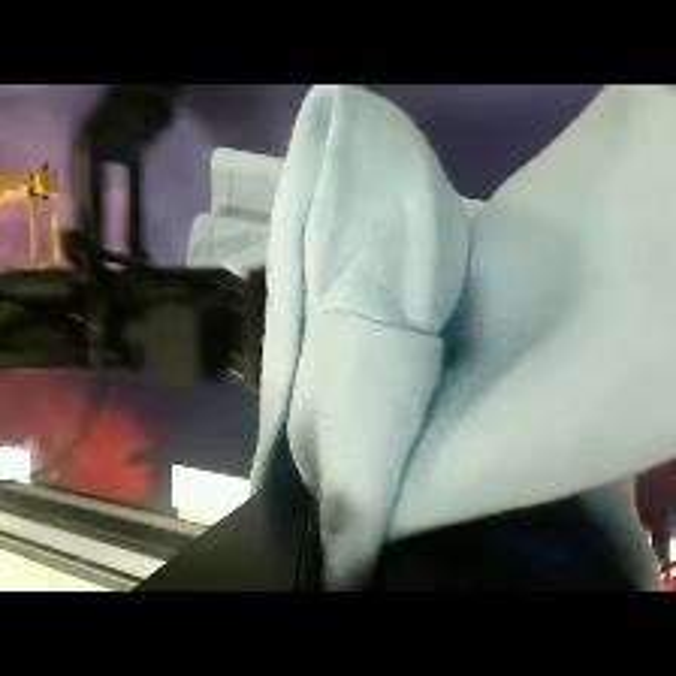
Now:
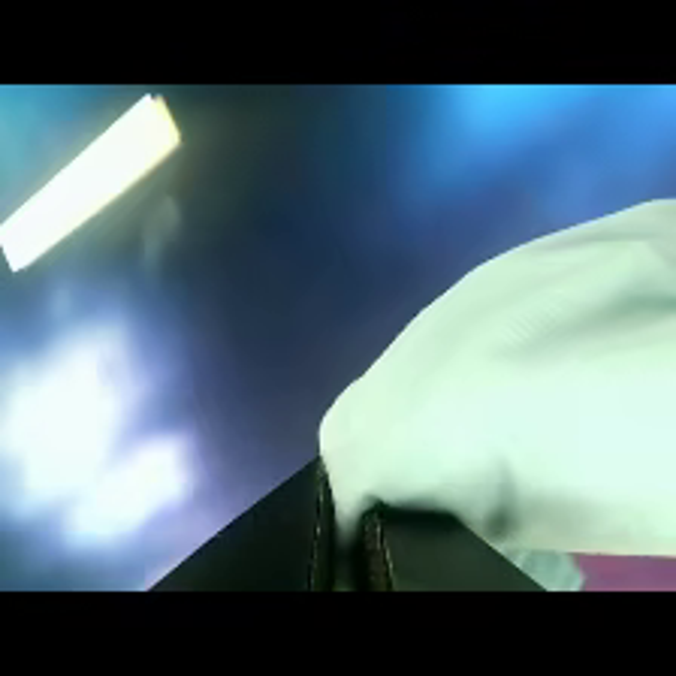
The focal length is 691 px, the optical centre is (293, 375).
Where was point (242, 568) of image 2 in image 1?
on the gripper
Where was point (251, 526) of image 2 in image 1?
on the gripper
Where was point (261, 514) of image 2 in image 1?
on the gripper
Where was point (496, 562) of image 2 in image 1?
on the gripper
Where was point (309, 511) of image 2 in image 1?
on the gripper
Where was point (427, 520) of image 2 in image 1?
on the gripper
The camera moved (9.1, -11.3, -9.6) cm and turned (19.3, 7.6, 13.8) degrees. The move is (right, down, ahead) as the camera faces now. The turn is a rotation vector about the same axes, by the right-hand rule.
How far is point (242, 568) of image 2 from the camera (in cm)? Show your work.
Match in image 1: it moves with the camera, so can't triangulate
Depth ≈ 10.7 cm
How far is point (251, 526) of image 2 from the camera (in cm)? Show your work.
Match in image 1: it moves with the camera, so can't triangulate
Depth ≈ 12.5 cm
